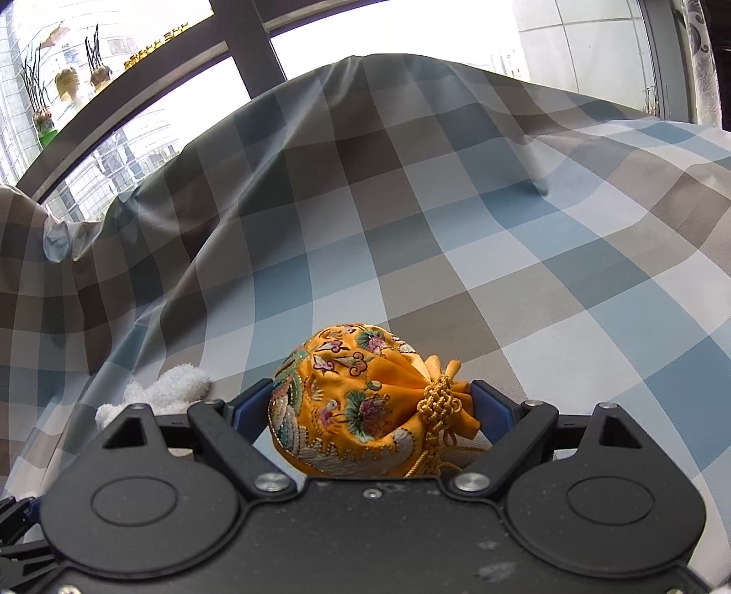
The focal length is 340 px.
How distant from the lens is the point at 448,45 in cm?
58.0

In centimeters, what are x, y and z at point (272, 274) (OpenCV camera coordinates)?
(-10.3, -2.8, 33.7)

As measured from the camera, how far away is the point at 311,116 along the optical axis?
0.348 meters

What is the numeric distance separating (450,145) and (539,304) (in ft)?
0.746

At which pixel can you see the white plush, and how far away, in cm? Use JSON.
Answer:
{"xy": [160, 393], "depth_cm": 21.8}

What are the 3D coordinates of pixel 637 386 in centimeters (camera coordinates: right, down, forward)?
(13.7, 4.4, 13.3)

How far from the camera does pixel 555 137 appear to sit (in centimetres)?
33.4

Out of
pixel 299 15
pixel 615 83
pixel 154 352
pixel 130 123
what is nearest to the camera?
pixel 154 352

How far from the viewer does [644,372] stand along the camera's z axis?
136 millimetres

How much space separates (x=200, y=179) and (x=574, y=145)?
45.8cm

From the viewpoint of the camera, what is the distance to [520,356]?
180mm

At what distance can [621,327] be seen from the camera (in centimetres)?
16.3

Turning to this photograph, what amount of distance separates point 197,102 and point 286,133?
1.263 ft

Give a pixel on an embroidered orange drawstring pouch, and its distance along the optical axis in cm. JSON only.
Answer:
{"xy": [352, 402], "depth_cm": 11.6}

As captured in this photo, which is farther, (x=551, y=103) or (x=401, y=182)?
(x=551, y=103)

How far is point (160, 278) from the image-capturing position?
0.407m

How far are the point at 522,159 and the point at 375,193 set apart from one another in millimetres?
169

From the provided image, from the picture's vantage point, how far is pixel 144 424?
0.251 ft

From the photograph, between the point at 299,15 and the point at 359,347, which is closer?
the point at 359,347
